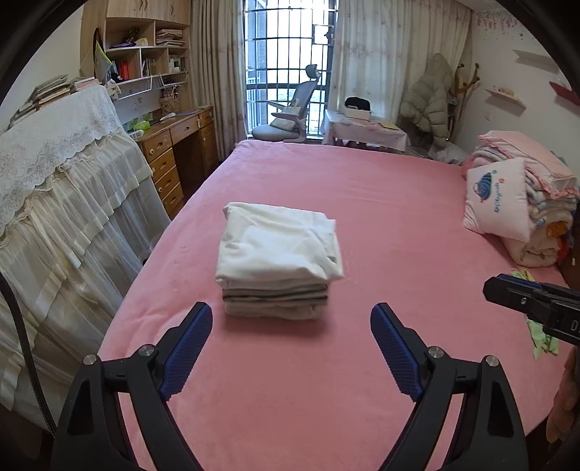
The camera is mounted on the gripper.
The camera sees the pink bed at pixel (381, 203) at a depth of 897 mm.
Along the camera's viewing axis, point (157, 182) is 1338 mm out.
Looking through the camera, point (343, 171) is about 1107 mm away.
The depth of point (272, 361) is 439 mm.
Point (435, 341) is at a depth of 456 mm.
As the crow flies, point (272, 361) to the pink bed at pixel (381, 203) is 768 mm.
The distance from the camera to point (425, 213) is 866 mm.
The real-world distance between point (435, 341) and point (306, 422) is approximately 384 mm.
